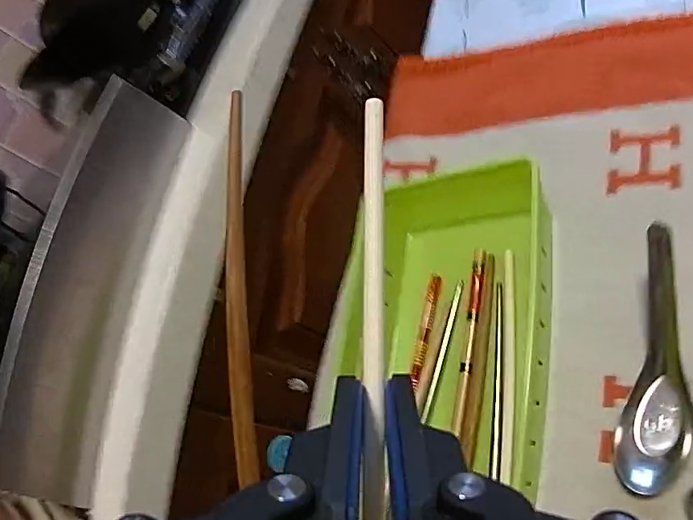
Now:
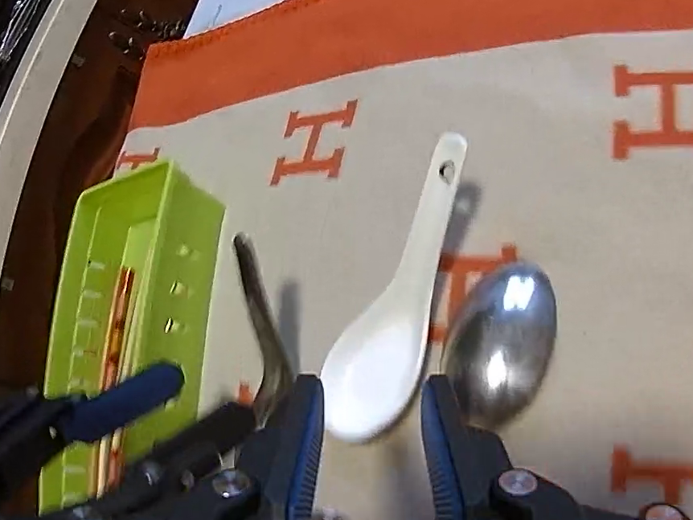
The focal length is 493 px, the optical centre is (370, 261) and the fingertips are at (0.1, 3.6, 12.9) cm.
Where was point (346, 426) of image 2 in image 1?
out of view
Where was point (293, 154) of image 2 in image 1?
[626, 168]
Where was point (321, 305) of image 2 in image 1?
[689, 296]
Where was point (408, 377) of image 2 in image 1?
out of view
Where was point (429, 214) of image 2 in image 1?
out of view
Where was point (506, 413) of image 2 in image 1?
out of view
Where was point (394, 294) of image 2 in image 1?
out of view
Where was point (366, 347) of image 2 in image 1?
out of view
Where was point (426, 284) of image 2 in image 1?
out of view
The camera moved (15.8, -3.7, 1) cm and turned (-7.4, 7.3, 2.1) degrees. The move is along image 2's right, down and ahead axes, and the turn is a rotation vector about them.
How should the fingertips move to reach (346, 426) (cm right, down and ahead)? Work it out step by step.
Same point in image 1: out of view, so can't triangulate
Depth ~ 18.9 cm
Right of the camera ~ -1.0 cm
Down from the camera ~ 6.6 cm
Offset = (right, down, depth) - fingertips = (-1.0, 6.6, 18.9) - (0.1, 3.6, 12.9) = (-1.1, 3.0, 6.0) cm
Between the fingers? no
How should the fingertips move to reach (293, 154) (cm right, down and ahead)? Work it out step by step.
Same point in image 1: (626, 168)
Lens distortion: too large to triangulate
Depth ~ 26.2 cm
Right of the camera ~ -4.2 cm
Down from the camera ~ -5.8 cm
Offset = (right, down, depth) - fingertips = (-4.2, -5.8, 26.2) - (0.1, 3.6, 12.9) = (-4.3, -9.4, 13.3) cm
Between the fingers? no
